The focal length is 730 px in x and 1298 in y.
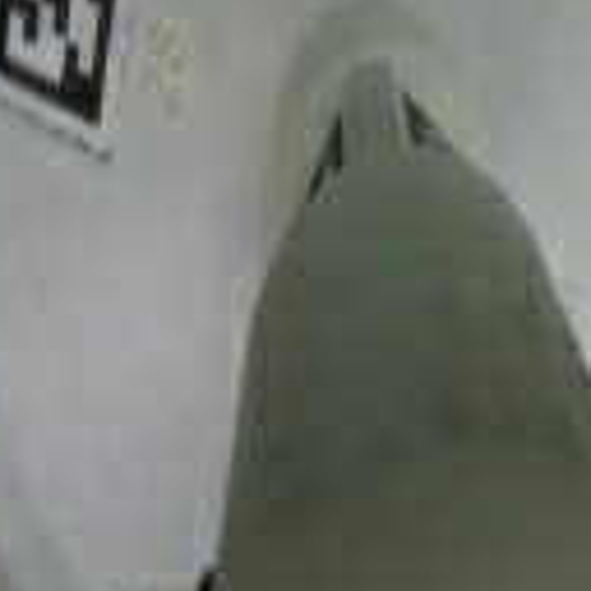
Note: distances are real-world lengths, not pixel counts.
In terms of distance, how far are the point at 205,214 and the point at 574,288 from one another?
0.258ft

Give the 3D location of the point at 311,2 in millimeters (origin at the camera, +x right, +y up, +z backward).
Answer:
(3, 32, -142)

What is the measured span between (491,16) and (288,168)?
0.144ft

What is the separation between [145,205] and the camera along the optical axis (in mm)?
151

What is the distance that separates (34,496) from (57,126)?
0.150ft

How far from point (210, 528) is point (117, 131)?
0.052 meters

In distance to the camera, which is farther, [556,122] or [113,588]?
[113,588]

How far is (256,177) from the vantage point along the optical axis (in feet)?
0.488

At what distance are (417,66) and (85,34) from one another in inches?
2.51

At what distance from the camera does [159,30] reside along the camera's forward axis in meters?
0.144

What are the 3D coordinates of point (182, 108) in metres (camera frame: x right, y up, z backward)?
(-0.022, 0.021, -0.146)

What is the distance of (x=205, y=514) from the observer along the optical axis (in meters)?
0.164

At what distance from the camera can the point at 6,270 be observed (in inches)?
6.05

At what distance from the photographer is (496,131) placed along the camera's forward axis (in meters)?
0.146

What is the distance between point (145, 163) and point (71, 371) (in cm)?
3.0

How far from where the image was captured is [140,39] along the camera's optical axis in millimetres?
144

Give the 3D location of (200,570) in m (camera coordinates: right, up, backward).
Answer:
(-0.021, -0.034, -0.166)

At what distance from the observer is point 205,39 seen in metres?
0.144

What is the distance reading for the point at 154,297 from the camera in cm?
15.4

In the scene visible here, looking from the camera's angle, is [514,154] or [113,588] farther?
[113,588]
